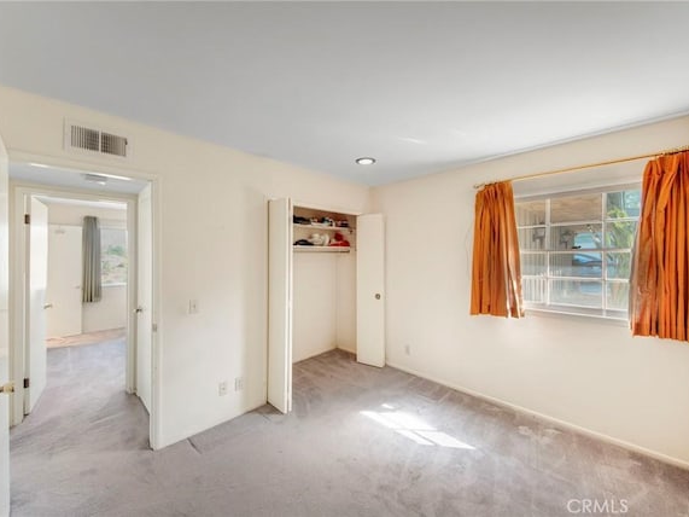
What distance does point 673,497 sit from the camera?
1815mm

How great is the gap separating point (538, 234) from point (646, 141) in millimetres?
905

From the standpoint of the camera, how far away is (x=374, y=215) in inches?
146

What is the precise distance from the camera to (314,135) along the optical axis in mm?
2239

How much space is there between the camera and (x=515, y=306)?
8.66ft

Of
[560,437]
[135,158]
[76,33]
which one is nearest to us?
[76,33]

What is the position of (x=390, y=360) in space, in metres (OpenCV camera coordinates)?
(0.57, 1.30, 3.75)

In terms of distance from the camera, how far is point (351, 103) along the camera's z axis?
1.78 metres

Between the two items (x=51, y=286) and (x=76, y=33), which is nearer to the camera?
(x=76, y=33)

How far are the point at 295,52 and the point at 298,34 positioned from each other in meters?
0.11

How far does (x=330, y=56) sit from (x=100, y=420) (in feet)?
10.7

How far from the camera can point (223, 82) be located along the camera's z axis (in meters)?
1.54

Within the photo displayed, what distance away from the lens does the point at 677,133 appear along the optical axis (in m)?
2.06

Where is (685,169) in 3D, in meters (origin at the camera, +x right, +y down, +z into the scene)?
(2.16, -0.56, 1.97)

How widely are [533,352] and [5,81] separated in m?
4.06

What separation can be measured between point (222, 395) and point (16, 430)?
1.62m

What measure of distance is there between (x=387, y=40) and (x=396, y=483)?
95.2 inches

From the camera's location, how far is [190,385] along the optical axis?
224 cm

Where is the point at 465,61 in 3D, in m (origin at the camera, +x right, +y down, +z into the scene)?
(0.57, -0.93, 1.41)

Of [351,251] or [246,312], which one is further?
[351,251]

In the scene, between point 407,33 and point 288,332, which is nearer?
point 407,33

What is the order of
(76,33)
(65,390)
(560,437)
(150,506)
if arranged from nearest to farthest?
(76,33), (150,506), (560,437), (65,390)

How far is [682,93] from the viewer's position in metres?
1.75
